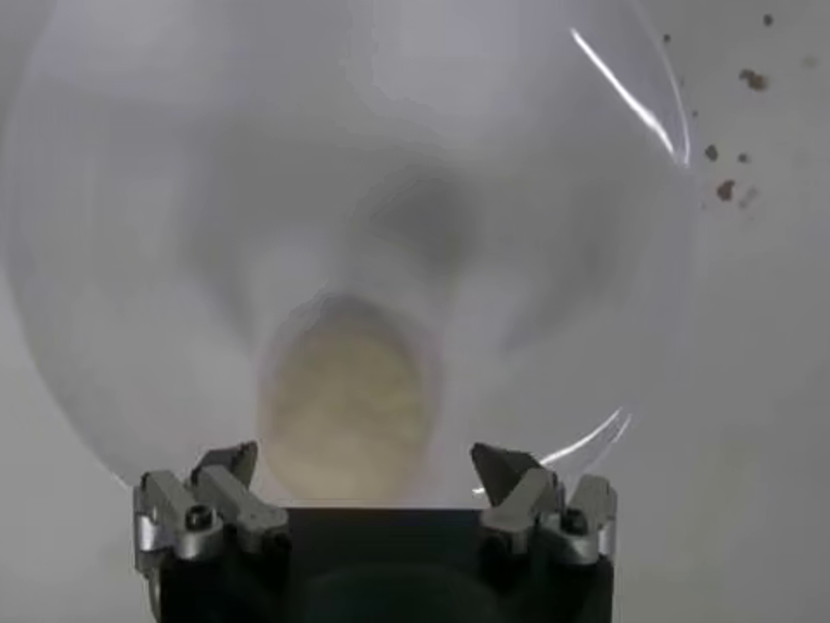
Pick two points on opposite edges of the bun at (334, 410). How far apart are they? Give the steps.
True span ≈ 8.1 cm
Edge pixels: (276, 382), (421, 451)
Span in pixels = √((421 - 276)² + (451 - 382)²) = 161 px
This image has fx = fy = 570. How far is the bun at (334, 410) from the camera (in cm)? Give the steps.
Distance = focal length × true span / span in pixels = 570 × 8.1 / 161 = 28.7 cm
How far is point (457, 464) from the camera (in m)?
0.290
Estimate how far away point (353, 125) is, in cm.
27.1
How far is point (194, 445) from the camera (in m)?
0.279
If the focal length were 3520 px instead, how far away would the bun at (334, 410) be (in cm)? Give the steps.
Distance = focal length × true span / span in pixels = 3520 × 8.1 / 161 = 177.1 cm
